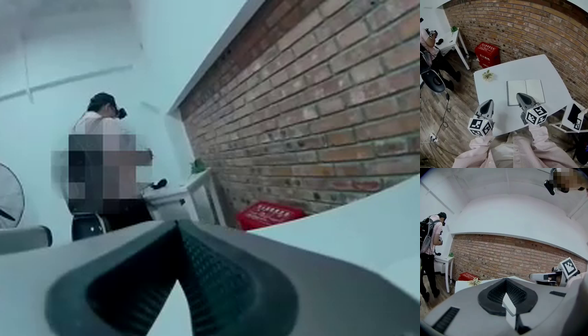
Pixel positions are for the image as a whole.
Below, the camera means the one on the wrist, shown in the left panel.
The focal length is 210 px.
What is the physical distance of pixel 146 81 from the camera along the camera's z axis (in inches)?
85.72

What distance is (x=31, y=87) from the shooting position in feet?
5.531

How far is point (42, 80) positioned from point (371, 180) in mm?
2835

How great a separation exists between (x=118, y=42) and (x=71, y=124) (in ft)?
3.791

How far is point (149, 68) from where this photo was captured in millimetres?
2175

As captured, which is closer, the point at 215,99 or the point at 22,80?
the point at 215,99

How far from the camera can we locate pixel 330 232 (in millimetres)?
386

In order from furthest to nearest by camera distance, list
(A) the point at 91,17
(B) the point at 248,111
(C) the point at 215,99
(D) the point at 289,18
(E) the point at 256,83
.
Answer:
(A) the point at 91,17
(C) the point at 215,99
(B) the point at 248,111
(E) the point at 256,83
(D) the point at 289,18

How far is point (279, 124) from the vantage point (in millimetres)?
936

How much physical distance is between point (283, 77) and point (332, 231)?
0.648 m

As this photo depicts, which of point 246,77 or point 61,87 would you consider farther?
point 61,87

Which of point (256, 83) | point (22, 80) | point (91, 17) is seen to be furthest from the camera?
point (91, 17)

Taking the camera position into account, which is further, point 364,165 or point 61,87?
point 61,87

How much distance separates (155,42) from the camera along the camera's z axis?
165.6cm

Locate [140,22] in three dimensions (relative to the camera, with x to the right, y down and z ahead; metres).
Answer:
(-0.768, -1.641, 1.892)

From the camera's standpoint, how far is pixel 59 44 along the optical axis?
1.766m

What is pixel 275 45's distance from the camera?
75.7 centimetres

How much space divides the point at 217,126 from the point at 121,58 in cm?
156.6

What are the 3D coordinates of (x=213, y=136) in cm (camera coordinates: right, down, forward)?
(3.0, -24.8, 163.8)

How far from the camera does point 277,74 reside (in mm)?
816

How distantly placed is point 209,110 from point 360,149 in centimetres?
110.3

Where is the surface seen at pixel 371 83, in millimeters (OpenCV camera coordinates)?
(483, -222, 507)

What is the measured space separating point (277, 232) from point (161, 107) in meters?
2.041
